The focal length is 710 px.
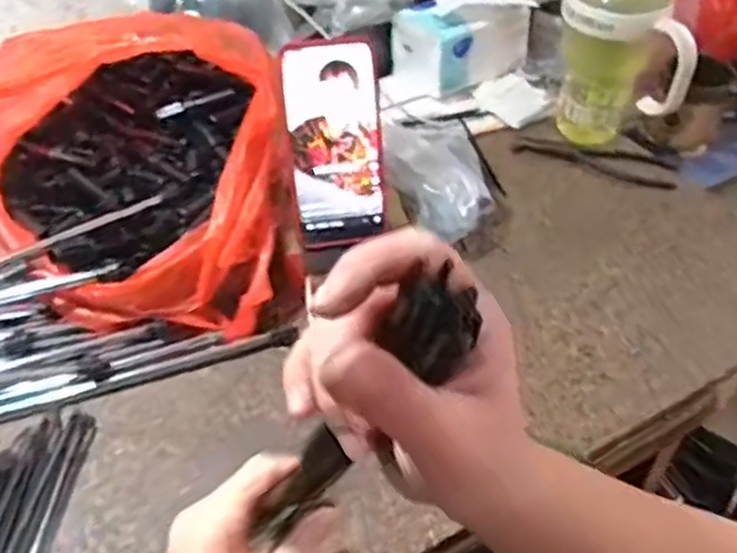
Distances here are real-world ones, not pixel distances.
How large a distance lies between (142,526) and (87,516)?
3.9 centimetres

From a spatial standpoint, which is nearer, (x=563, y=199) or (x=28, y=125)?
(x=28, y=125)

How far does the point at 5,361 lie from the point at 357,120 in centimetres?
33.1

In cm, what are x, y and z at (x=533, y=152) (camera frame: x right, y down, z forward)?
(18.7, -14.1, 79.8)

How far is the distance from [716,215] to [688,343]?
7.17 inches

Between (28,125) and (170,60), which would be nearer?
(28,125)

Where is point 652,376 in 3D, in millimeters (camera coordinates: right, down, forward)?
(231, 80, 582)

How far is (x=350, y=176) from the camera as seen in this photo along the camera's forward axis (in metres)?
0.59

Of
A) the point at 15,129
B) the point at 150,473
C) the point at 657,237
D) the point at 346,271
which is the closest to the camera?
the point at 346,271

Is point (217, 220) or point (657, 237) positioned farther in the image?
point (657, 237)

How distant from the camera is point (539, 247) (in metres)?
0.69

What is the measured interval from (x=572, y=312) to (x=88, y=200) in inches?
16.80

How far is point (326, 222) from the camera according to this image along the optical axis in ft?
1.94

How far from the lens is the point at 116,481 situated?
1.678 ft

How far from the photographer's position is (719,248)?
69.5cm

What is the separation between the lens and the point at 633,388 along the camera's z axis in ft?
1.89

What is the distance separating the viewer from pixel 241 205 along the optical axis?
572 millimetres

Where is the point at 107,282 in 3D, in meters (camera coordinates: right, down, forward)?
(-0.206, 0.004, 0.568)

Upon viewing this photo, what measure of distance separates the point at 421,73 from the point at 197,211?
37.2 cm

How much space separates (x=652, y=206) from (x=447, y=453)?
602 millimetres

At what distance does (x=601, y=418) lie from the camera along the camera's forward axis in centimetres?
55.2

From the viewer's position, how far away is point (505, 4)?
837mm

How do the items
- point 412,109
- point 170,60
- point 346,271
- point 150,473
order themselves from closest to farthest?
point 346,271 < point 150,473 < point 170,60 < point 412,109
